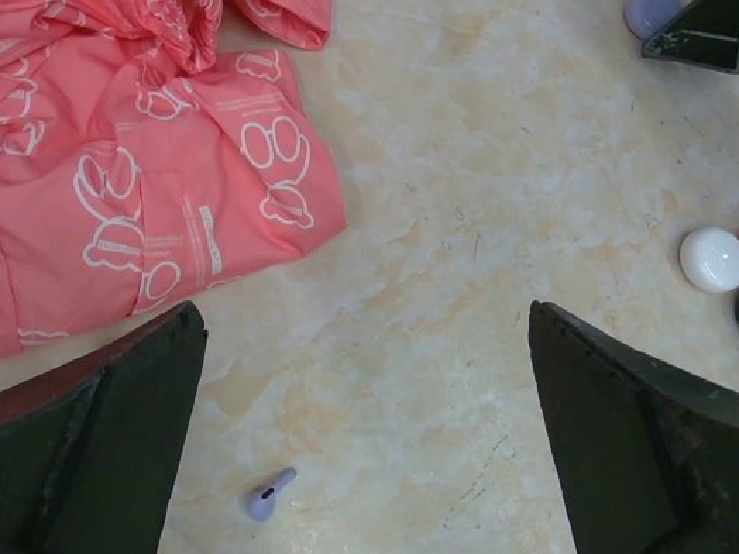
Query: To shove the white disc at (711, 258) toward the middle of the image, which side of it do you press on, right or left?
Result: right
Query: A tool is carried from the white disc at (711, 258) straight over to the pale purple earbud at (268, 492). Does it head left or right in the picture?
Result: left
